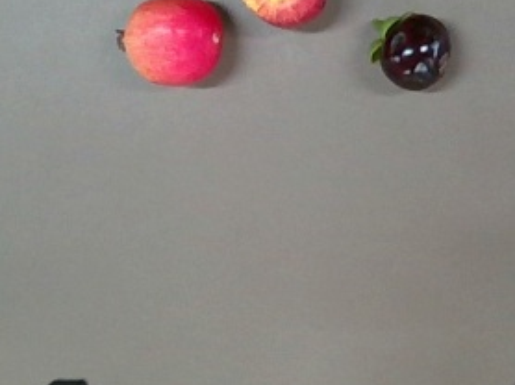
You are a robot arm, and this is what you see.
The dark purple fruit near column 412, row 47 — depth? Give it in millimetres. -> 567 millimetres.
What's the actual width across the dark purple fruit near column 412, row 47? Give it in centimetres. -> roughly 6.5 centimetres
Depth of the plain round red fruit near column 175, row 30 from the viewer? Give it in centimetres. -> The depth is 56.9 centimetres.
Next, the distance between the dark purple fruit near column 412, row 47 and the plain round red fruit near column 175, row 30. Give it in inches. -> About 7.4 inches, straight-line.
